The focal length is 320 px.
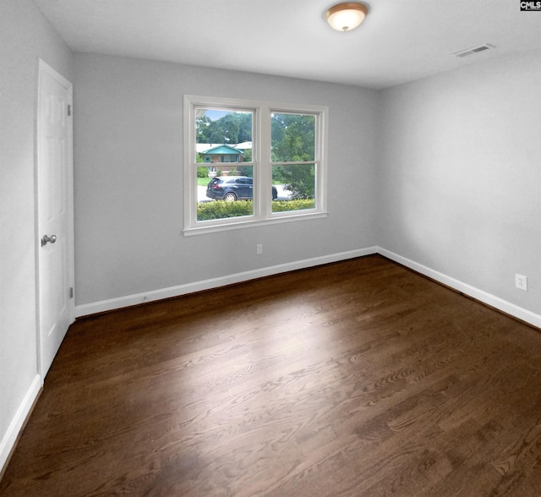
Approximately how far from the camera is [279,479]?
4.87 feet

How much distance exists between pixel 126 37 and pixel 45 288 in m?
2.02

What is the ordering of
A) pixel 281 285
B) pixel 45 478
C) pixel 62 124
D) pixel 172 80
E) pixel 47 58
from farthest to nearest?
1. pixel 281 285
2. pixel 172 80
3. pixel 62 124
4. pixel 47 58
5. pixel 45 478

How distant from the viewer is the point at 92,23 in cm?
226

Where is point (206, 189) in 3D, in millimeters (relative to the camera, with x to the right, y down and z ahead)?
(-725, -668, 3600)

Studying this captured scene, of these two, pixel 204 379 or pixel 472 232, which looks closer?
pixel 204 379

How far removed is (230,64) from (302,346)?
284cm

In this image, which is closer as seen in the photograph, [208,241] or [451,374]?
[451,374]

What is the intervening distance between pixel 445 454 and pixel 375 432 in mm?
340

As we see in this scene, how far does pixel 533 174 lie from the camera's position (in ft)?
9.23

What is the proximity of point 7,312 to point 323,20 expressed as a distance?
2678mm

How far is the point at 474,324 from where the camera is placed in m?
2.90

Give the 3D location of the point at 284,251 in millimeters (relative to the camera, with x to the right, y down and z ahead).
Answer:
(186, 39, 4223)

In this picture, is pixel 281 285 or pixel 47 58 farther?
pixel 281 285

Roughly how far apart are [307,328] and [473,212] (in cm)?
223

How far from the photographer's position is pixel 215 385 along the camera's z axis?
2133mm

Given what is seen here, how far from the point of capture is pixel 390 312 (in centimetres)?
316

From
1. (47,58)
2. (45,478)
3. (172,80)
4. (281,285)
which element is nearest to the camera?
(45,478)

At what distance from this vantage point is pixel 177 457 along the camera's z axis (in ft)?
5.24

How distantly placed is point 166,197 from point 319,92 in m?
2.36

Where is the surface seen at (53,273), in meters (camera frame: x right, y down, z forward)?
(-1.66, 0.19, 2.42)

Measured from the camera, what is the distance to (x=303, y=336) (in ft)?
8.96

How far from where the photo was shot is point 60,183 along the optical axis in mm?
2555
